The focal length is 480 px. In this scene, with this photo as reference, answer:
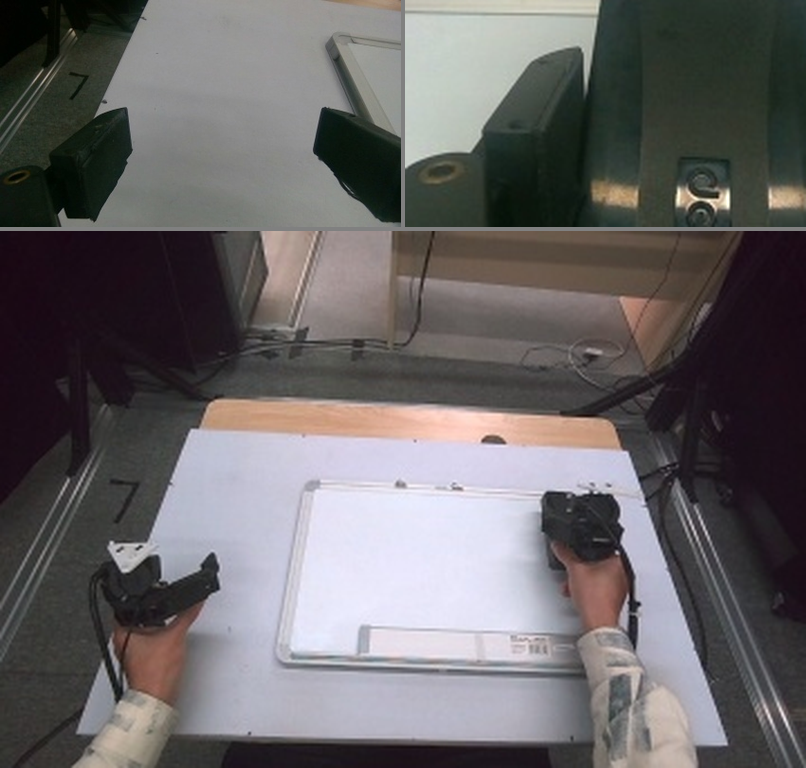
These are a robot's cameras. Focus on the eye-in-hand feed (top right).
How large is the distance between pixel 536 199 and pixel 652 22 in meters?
0.044

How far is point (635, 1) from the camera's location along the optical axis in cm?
10.0

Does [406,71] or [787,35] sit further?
[406,71]

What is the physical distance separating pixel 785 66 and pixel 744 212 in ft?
0.100

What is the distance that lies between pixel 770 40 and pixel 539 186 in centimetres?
5.3

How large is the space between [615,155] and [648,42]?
24 millimetres

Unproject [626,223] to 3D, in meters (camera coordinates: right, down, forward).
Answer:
(0.004, 0.019, 0.082)

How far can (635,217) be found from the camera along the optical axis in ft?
0.268

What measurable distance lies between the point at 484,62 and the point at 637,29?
0.090 meters

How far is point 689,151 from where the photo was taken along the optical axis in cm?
8.5

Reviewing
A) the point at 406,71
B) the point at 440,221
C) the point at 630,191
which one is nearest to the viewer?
the point at 440,221

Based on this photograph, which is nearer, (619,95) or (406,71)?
(619,95)

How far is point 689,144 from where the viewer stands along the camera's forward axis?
0.085m

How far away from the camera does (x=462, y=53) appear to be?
0.175 meters

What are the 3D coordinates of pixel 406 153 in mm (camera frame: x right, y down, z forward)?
(-63, 13, 162)

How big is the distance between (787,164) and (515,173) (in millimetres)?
46

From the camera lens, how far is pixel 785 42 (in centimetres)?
9.1

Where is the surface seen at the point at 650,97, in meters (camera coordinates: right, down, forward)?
(0.009, -0.003, 0.090)

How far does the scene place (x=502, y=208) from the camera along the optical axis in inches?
2.88

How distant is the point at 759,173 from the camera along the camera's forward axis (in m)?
0.082

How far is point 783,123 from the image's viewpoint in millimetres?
85

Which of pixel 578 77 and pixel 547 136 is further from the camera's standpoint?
pixel 578 77

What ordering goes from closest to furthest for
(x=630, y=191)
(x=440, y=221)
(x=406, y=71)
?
(x=440, y=221)
(x=630, y=191)
(x=406, y=71)
